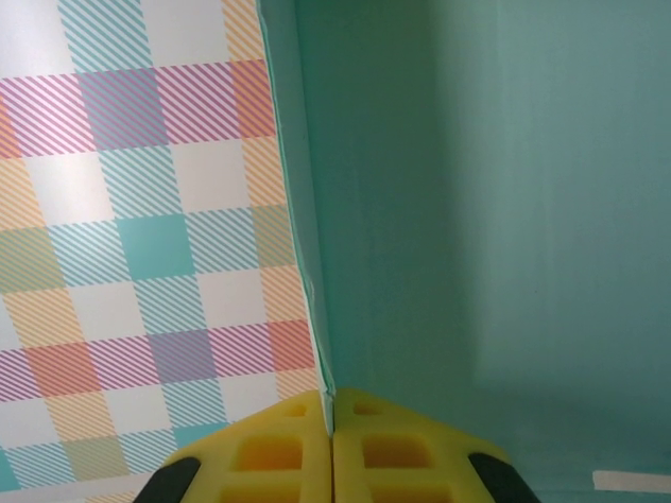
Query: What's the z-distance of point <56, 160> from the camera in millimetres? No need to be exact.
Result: 505 millimetres.
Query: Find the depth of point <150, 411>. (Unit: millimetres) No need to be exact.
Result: 650 millimetres.
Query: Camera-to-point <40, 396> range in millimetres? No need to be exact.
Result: 625 millimetres.
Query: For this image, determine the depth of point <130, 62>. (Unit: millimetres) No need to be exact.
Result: 473 millimetres.
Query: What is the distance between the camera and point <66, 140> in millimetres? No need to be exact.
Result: 497 millimetres.
